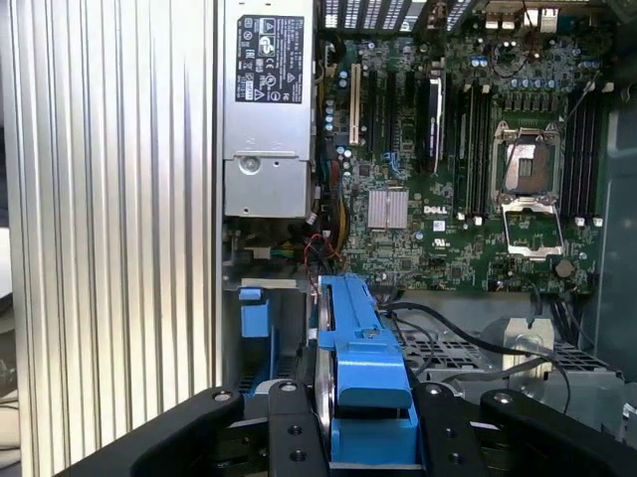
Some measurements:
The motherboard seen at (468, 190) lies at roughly 44.8cm from the camera.
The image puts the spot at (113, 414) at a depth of 49.0cm.
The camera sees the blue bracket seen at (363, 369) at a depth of 9.8cm.
